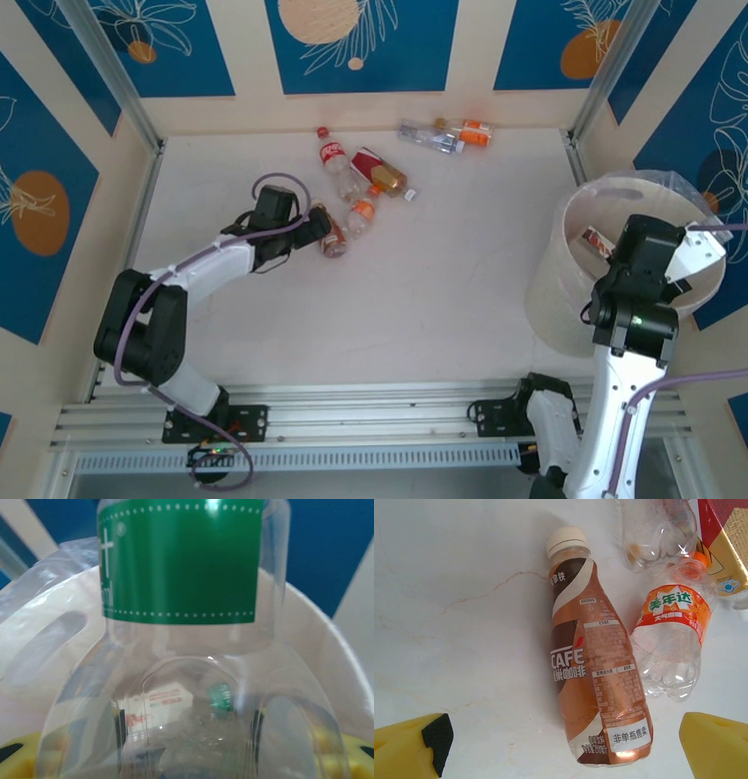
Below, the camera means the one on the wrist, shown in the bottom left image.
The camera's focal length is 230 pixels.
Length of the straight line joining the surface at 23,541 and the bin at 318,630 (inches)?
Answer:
20.6
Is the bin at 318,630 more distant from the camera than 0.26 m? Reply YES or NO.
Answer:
NO
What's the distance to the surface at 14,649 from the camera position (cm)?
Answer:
19.3
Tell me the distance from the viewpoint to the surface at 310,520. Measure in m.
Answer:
0.160
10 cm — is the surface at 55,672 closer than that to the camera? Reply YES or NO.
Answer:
NO
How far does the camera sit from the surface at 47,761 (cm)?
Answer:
5.7
